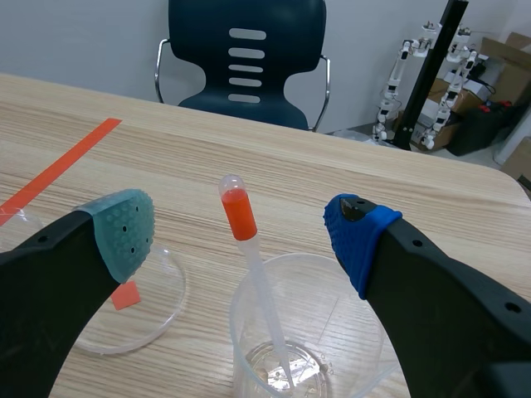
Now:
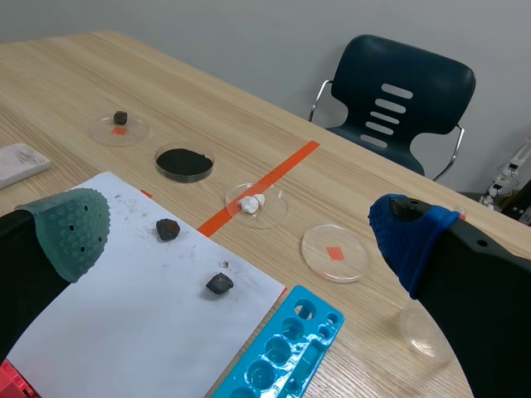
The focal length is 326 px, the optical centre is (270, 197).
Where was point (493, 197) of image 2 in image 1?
[383, 123]
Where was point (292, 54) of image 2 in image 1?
[112, 17]
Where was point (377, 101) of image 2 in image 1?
[230, 51]
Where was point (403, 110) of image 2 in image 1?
[262, 54]
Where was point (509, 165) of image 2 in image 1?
[388, 87]
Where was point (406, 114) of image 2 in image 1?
[266, 58]
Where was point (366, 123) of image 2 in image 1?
[229, 81]
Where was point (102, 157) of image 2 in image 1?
out of view
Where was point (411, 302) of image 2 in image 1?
[258, 333]
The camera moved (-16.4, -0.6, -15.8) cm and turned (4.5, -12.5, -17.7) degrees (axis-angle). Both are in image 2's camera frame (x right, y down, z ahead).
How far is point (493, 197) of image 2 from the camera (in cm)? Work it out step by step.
Match in image 1: (383, 123)
Lens distortion: small
Without the rotation = (383, 123) rotated by (-4.5, 12.5, 17.7) degrees = (484, 195)
Parallax in x = 484 - 493 = -9 px, too small to triangulate
Depth by eye ≈ 173.9 cm
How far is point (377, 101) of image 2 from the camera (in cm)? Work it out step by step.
Match in image 1: (230, 51)
Lens distortion: small
Without the rotation = (230, 51) rotated by (-4.5, 12.5, 17.7) degrees = (342, 85)
Parallax in x = 342 - 377 = -35 px
Pixels from centre = 342 - 270 = 72 px
Depth = (focal length · move right - pixels from centre · move ahead) / parallax = (326 · (-16.4) - 72 · (-15.8)) / (-35) = (-5346.4 - (-1137.6)) / (-35) = -4208.8 / (-35) = 120.3 cm
